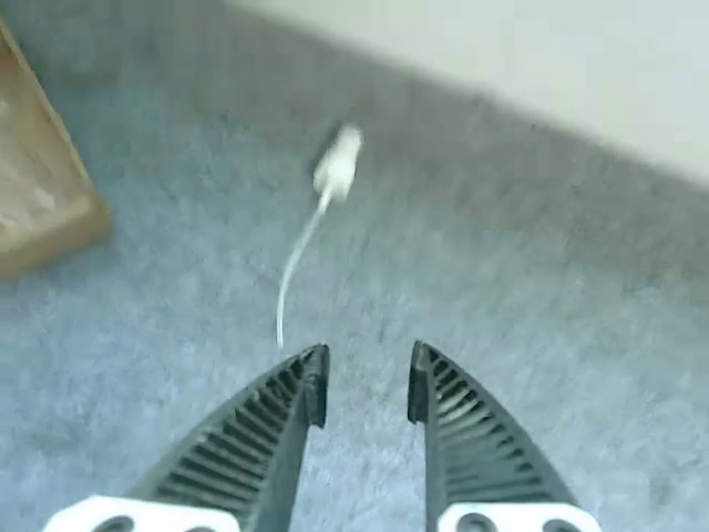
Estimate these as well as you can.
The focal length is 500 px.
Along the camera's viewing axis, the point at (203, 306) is 28.8 cm out.
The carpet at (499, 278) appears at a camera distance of 31.8 cm.
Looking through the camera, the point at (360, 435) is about 27.8 cm away.
